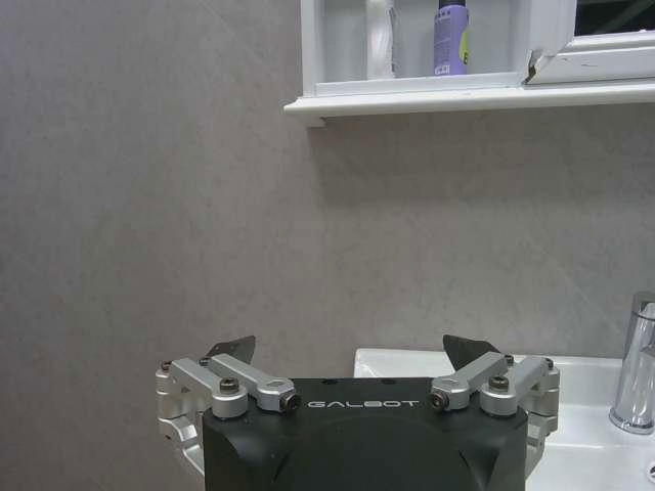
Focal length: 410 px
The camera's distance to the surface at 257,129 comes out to 650 millimetres.
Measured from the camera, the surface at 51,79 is 696 millimetres away.
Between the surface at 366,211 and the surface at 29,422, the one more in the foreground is the surface at 366,211.
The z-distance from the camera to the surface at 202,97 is 656 millimetres.
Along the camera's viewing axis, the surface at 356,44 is 601 millimetres out.
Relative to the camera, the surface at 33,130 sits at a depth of 719 millimetres.
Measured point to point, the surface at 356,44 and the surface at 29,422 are 971 millimetres apart.
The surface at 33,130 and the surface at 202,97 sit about 333 millimetres from each other.
